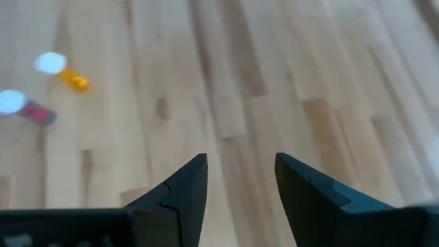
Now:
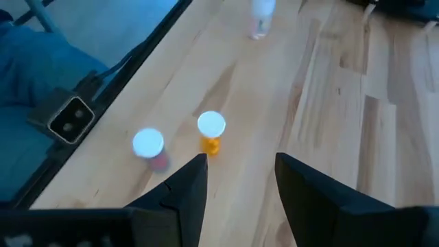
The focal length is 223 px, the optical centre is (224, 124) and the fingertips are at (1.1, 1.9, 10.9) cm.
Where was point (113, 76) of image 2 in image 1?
out of view
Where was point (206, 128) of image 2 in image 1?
[48, 67]
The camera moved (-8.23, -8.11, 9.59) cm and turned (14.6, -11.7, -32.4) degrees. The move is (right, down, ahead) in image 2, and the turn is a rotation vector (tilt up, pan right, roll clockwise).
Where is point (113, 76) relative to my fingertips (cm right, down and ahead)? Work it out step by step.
In image 1: out of view, so can't triangulate
Depth by eye ≈ 29.6 cm
Right of the camera = (x − centre x) × depth / focal length = (113 − 224) × 29.6 / 223 = -14.7 cm
Down from the camera = (y − centre y) × depth / focal length = (76 − 124) × 29.6 / 223 = -6.4 cm
From the fingertips = (right, down, depth) − fingertips = (-14.7, -6.4, 29.6) − (1.1, 1.9, 10.9) = (-15.8, -8.3, 18.7) cm
Between the fingers? no
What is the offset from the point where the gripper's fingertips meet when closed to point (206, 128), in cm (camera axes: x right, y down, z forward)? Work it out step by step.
In image 1: (48, 67)
Lens distortion: small
Without the rotation = (48, 67) rotated by (-14.6, 11.7, 32.4) degrees = (151, 66)
Parallax in y = 66 − 128 = -62 px
Pixels from centre = 66 − 124 = -58 px
Depth = (focal length × move down − pixels from centre × move ahead) / parallax = (223 × (-8.11) − (-58) × 9.59) / (-62) = (-1808.53 − (-556.22)) / (-62) = -1252.31 / (-62) = 20.2 cm
Right of the camera = (x − centre x) × depth / focal length = (206 − 224) × 20.2 / 223 = -1.6 cm
Down from the camera = (y − centre y) × depth / focal length = (128 − 124) × 20.2 / 223 = 0.4 cm
From the fingertips = (right, down, depth) − fingertips = (-1.6, 0.4, 20.2) − (1.1, 1.9, 10.9) = (-2.7, -1.5, 9.3) cm
Between the fingers? no
